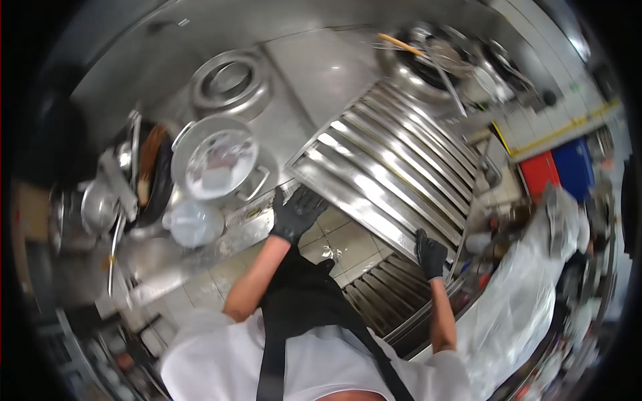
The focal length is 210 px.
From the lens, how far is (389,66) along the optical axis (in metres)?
0.847

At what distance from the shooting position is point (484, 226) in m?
1.546

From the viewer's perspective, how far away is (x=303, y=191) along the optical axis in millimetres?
580

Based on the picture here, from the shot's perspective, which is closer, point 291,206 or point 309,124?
point 291,206

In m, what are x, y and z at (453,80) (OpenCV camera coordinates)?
(0.704, -0.691, 0.805)

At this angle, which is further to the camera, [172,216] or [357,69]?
[357,69]

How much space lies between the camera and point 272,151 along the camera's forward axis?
2.484ft

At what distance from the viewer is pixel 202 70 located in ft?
2.047

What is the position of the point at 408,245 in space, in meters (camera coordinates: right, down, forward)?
(0.248, 0.116, 0.570)

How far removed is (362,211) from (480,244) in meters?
1.337

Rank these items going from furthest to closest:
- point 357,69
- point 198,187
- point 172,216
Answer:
point 357,69, point 198,187, point 172,216

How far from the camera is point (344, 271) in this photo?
1.518 meters

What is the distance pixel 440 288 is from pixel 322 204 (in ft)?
1.367

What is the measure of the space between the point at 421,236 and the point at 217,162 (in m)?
0.656

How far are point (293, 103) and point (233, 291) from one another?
28.67 inches

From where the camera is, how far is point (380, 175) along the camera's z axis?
2.026 feet

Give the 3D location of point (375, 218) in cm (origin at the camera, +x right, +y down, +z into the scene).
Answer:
(14.4, 3.4, 57.1)

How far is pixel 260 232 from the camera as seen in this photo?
66.8cm

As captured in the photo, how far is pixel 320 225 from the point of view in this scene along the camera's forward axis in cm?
148.5

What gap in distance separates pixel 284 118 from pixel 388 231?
593 millimetres

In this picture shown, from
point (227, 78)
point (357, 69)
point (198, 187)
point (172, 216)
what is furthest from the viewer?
point (357, 69)

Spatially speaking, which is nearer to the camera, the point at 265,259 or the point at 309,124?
the point at 265,259

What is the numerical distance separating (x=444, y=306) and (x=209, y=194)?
737 mm
